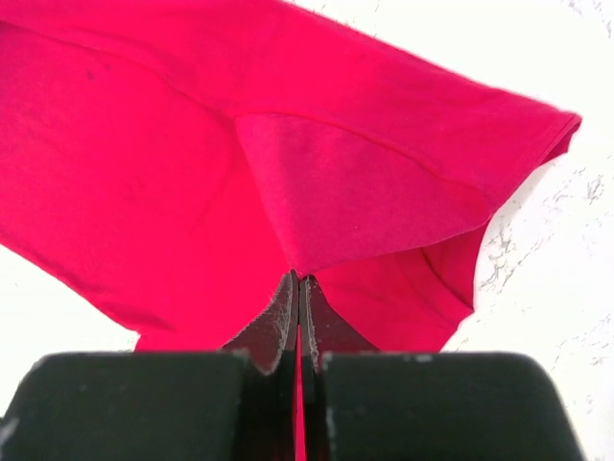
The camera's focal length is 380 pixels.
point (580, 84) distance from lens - 0.292 m
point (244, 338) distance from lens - 0.086 m
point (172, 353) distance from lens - 0.035 m
